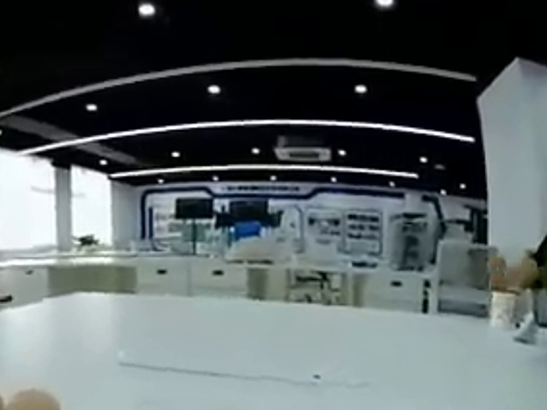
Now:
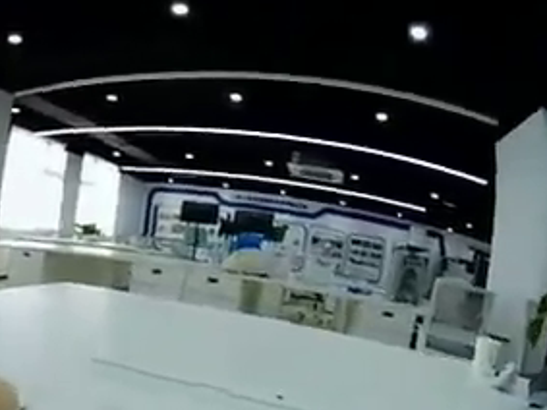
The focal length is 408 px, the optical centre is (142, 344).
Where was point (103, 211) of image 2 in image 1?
[98, 220]
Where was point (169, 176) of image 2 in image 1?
[158, 177]
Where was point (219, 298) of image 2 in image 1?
[227, 290]
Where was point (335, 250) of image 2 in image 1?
[332, 228]
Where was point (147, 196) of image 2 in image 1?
[140, 199]
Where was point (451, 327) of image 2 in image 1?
[460, 288]
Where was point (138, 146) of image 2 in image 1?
[124, 151]
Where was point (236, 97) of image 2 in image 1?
[215, 89]
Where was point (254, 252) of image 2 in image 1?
[254, 240]
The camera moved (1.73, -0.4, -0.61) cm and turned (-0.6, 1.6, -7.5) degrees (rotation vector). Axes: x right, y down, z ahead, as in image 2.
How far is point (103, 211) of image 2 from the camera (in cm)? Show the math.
Same point in image 1: (98, 220)
Lens distortion: small
Without the rotation = (98, 220) rotated by (0.6, -1.6, 7.5) degrees = (103, 210)
Shift in y = 210 − 211 = -1 px, too small to triangulate
Depth ≈ 622.0 cm
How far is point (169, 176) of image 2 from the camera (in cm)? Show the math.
Same point in image 1: (158, 177)
Lens distortion: too large to triangulate
Depth ≈ 618.5 cm
